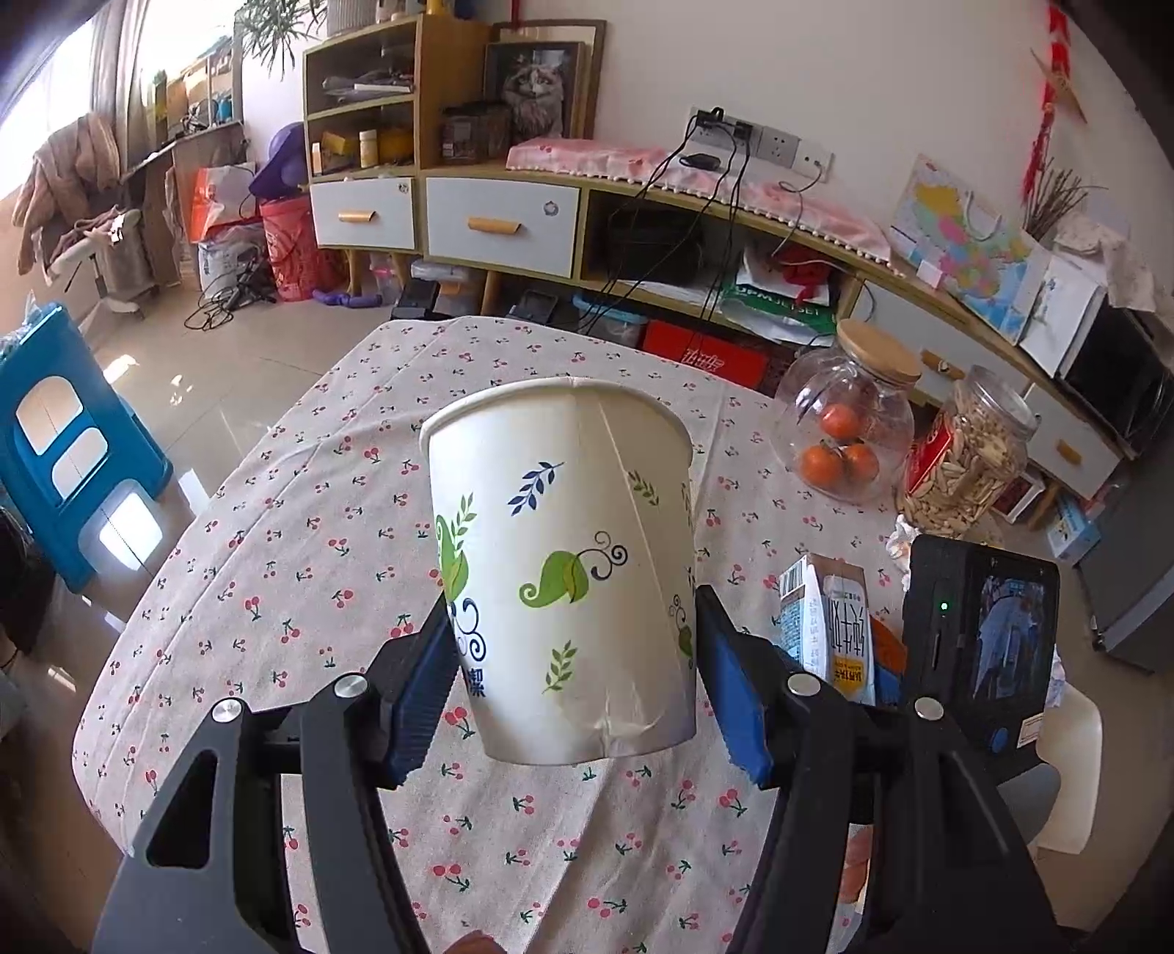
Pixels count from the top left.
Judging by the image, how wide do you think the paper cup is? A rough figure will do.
6 centimeters
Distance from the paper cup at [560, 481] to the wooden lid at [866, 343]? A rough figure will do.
33 centimeters
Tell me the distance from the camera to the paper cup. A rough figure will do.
9 centimeters
